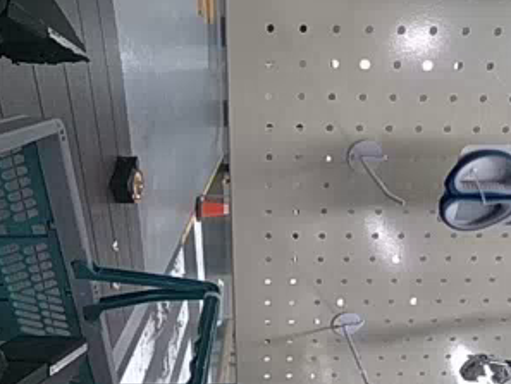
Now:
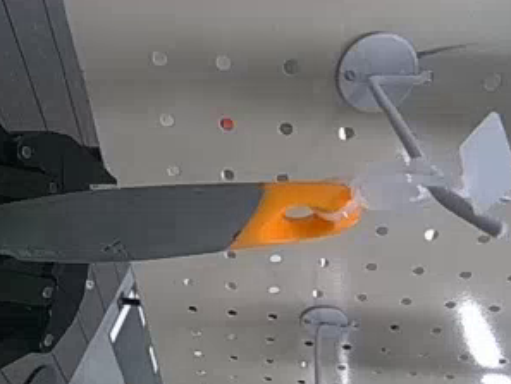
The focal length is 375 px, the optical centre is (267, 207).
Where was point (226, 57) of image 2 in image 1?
out of view
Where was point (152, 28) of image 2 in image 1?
out of view
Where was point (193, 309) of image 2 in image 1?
[269, 158]
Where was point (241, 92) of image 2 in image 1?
out of view
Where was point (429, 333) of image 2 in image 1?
[437, 161]
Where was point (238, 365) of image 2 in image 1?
[299, 221]
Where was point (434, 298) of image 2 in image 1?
[436, 124]
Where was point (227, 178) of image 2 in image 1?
[303, 30]
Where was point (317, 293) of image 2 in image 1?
[358, 128]
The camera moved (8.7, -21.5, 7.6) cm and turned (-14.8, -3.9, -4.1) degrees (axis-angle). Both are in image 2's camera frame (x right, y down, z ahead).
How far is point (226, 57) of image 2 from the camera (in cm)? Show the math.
Same point in image 1: out of view, so can't triangulate
Depth by eye ≈ 16.2 cm
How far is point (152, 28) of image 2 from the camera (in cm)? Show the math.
Same point in image 1: out of view, so can't triangulate
Depth by eye ≈ 15.7 cm
